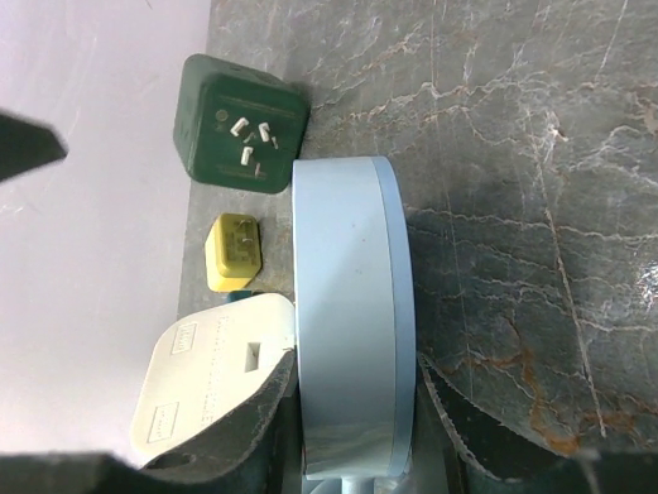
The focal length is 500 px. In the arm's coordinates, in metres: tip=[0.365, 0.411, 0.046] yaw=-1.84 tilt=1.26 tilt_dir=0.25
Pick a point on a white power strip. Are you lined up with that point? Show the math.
White power strip: pixel (212, 359)
Spot straight below the gripper: (449, 361)
Offset right in the picture ~ -0.048 m
Offset up in the picture ~ 0.000 m
Picture right, in the arm's axes = (cos(yaw), sin(yaw)) = (cos(-1.84), sin(-1.84)) = (-0.266, -0.964)
Picture up, in the arm's axes = (-sin(yaw), cos(yaw)) = (0.964, -0.266)
Move = offset right * picture right + offset up * picture up = -0.048 * (-0.266, -0.964) + 0.000 * (0.964, -0.266) = (0.013, 0.046) m
Goal = tip + move = (0.365, 0.411) + (0.013, 0.046) = (0.378, 0.457) m
Distance to move = sqrt(0.013**2 + 0.046**2) = 0.048 m
Lined up (within 0.02 m)? 0.048 >= 0.02, so no
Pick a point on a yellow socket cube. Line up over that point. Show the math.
Yellow socket cube: pixel (233, 243)
Spot straight below the gripper: (449, 361)
Offset right in the picture ~ -0.183 m
Offset up in the picture ~ 0.072 m
Picture right, in the arm's axes = (cos(yaw), sin(yaw)) = (cos(-1.84), sin(-1.84)) = (-0.266, -0.964)
Picture up, in the arm's axes = (-sin(yaw), cos(yaw)) = (0.964, -0.266)
Move = offset right * picture right + offset up * picture up = -0.183 * (-0.266, -0.964) + 0.072 * (0.964, -0.266) = (0.118, 0.157) m
Goal = tip + move = (0.365, 0.411) + (0.118, 0.157) = (0.483, 0.568) m
Distance to move = sqrt(0.118**2 + 0.157**2) = 0.196 m
Lined up before moving (within 0.02 m)? 0.196 >= 0.02, so no
